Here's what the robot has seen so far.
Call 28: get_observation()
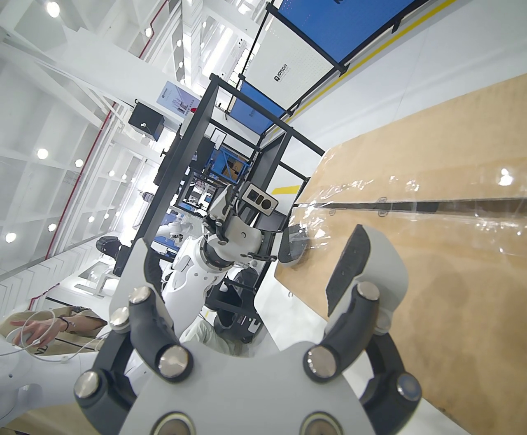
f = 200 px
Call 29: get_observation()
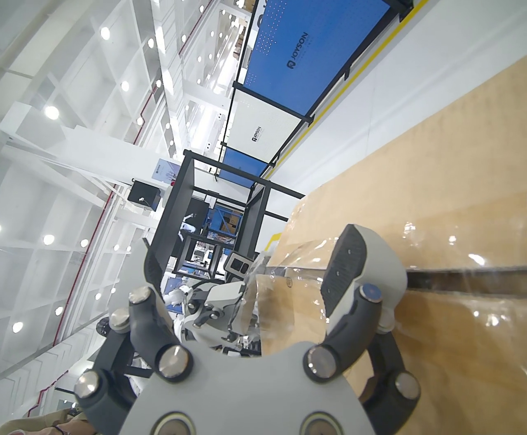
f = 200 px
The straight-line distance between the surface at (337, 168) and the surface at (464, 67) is 98.4 centimeters.
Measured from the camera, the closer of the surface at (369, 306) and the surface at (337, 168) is the surface at (369, 306).
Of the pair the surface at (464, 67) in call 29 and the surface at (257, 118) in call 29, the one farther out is the surface at (257, 118) in call 29.
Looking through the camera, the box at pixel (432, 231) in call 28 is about 15.2 centimeters away.
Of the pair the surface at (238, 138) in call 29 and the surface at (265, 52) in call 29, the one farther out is the surface at (238, 138) in call 29.
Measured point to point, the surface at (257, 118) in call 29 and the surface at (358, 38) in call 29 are 138.4 centimeters apart.
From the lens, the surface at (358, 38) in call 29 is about 172.4 centimeters away.
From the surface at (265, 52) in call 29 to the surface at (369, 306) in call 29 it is 252.4 centimeters.
